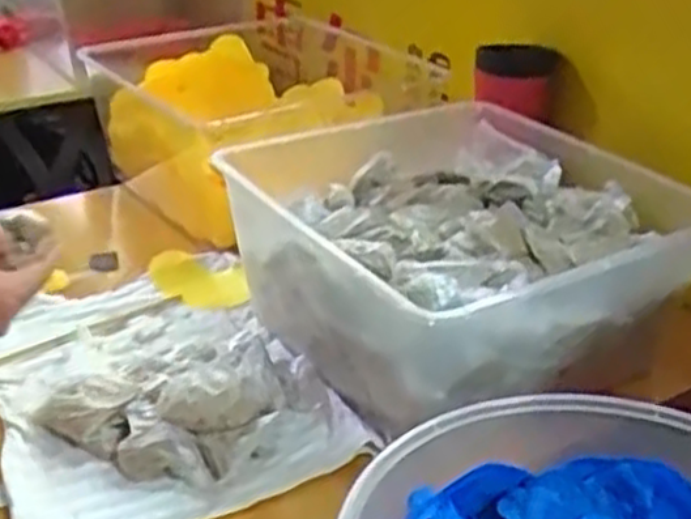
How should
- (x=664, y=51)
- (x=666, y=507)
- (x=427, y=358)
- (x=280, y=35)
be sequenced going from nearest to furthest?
(x=666, y=507) → (x=427, y=358) → (x=664, y=51) → (x=280, y=35)

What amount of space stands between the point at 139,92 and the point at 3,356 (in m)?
0.373

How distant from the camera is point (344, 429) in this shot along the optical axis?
2.268 ft

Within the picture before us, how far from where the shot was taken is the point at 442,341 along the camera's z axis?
588 millimetres

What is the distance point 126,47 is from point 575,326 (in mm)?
676

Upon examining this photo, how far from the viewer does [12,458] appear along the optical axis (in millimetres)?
646

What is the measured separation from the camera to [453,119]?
89.6 centimetres

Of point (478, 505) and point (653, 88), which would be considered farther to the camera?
point (653, 88)

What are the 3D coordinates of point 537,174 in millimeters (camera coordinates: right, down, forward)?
(164, -73, 819)

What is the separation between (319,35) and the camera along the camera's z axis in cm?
123.9

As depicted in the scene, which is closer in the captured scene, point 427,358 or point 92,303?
point 427,358

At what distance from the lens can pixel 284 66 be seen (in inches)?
46.96

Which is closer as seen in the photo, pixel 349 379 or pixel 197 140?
pixel 349 379

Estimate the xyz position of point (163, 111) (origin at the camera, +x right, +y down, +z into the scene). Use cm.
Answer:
(-19.6, -15.9, 102.3)

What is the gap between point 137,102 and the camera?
103.7cm

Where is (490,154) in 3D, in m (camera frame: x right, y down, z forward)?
(0.132, -0.095, 0.873)

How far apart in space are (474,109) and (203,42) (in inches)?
14.80

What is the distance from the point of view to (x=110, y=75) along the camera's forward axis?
3.642ft

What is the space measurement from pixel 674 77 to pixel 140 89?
57.4cm

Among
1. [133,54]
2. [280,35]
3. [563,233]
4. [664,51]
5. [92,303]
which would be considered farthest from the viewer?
[280,35]

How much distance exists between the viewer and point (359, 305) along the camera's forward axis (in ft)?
2.137

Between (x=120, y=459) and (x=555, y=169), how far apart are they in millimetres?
435

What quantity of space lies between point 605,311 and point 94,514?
37.2 centimetres
